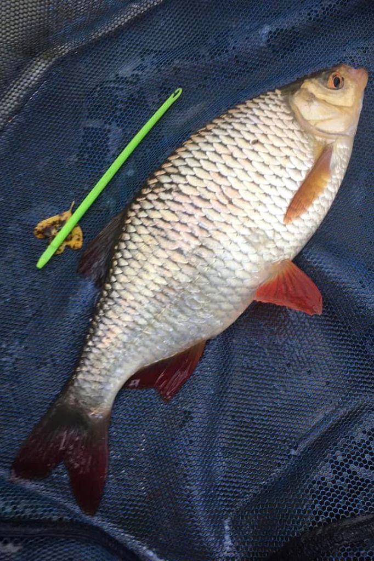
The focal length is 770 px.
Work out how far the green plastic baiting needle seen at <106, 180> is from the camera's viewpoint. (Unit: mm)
498mm

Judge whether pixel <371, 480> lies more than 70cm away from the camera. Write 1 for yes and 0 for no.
0

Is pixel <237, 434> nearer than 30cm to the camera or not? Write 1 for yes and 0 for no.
0

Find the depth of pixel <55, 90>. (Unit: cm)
52.5cm

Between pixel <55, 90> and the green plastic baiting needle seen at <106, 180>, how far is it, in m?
0.079m

